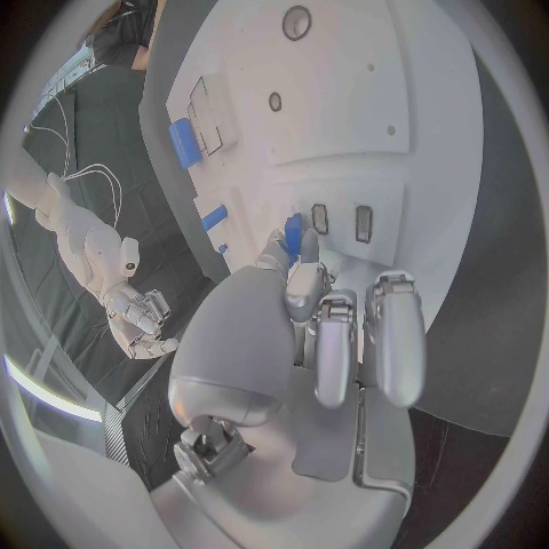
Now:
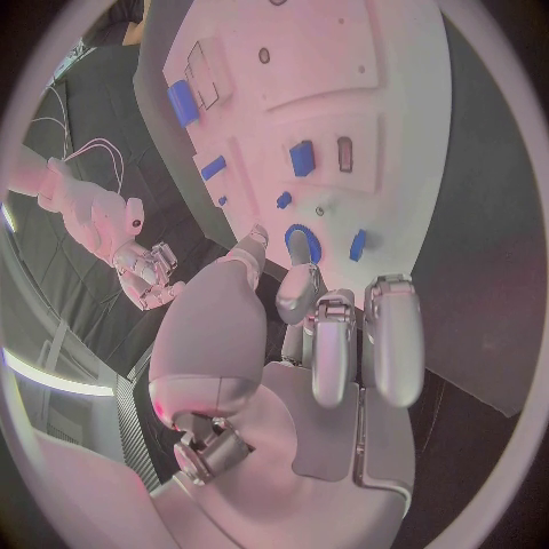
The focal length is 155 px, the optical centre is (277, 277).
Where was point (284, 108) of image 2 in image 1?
[295, 164]
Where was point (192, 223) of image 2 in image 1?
[191, 258]
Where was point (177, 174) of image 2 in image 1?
[178, 211]
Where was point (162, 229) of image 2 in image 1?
[160, 260]
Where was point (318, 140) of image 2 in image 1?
[333, 205]
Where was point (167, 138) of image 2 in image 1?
[169, 175]
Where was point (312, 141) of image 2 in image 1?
[326, 205]
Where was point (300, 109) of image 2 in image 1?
[314, 167]
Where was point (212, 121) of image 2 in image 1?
[214, 167]
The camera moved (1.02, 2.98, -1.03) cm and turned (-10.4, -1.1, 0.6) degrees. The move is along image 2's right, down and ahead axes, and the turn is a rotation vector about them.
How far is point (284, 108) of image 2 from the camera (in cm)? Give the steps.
In image 1: (295, 164)
Lens distortion: too large to triangulate
Depth by eye ≈ 11.2 cm
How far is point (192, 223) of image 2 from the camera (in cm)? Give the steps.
In image 1: (191, 258)
Lens distortion: too large to triangulate
Depth by eye ≈ 111.9 cm
